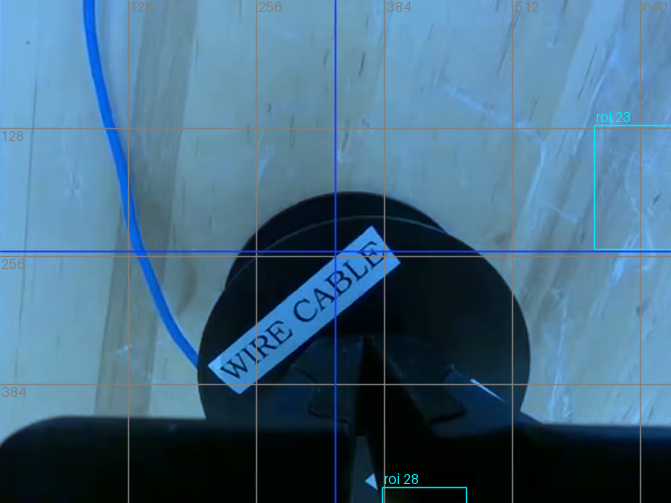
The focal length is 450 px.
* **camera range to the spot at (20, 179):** 10.6 cm
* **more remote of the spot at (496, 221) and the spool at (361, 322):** the spot at (496, 221)
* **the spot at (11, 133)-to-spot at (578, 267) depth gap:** 2.2 cm
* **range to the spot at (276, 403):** 6.2 cm
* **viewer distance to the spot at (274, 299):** 9.4 cm
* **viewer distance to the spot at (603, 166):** 11.9 cm
